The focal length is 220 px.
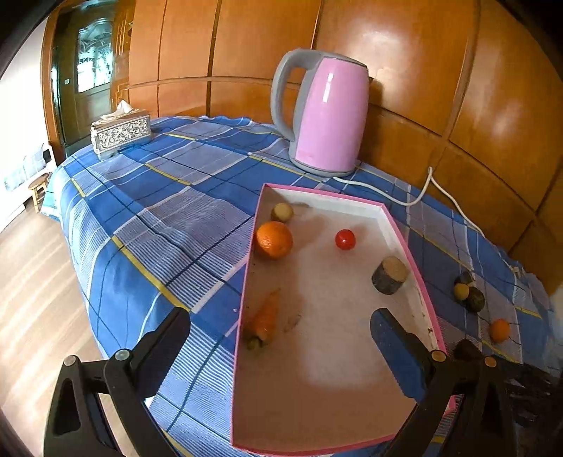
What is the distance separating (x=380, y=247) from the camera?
0.273m

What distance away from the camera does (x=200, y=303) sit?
0.184m

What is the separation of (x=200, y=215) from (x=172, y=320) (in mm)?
207

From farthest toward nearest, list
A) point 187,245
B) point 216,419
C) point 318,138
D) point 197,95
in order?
point 197,95 → point 318,138 → point 187,245 → point 216,419

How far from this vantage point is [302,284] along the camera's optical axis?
215 mm

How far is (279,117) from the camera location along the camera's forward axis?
1.125ft

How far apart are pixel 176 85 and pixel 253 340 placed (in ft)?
3.232

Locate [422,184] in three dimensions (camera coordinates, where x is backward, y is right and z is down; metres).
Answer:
(-0.462, 0.374, -0.160)

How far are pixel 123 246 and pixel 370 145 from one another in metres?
0.570

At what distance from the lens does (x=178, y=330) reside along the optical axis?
8.9cm

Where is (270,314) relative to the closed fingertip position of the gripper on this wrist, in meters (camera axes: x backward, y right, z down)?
(-0.040, -0.008, 0.022)

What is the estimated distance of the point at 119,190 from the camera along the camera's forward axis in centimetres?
29.4

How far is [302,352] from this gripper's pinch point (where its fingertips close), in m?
0.068

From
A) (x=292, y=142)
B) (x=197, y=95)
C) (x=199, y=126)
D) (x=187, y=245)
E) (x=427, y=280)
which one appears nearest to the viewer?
(x=187, y=245)

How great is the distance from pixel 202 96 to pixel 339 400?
0.909m

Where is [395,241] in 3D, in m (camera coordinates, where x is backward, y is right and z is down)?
(-0.260, 0.155, -0.004)

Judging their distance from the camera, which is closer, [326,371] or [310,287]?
[326,371]

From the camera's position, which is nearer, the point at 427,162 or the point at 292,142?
the point at 292,142

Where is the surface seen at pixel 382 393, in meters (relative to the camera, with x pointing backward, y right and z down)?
(-0.140, 0.090, 0.129)

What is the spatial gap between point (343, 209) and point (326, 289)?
14.8 cm

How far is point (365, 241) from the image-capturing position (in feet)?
0.908

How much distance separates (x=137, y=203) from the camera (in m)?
0.274

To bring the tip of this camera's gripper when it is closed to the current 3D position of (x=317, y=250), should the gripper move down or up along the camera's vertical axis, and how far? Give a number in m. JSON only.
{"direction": "up", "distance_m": 0.028}

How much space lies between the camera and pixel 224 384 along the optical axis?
144 millimetres

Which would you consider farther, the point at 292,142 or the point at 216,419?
the point at 292,142

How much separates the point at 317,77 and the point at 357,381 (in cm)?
42.5

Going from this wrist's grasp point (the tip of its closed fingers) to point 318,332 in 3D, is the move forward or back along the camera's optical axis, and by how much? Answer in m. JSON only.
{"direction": "forward", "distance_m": 0.049}
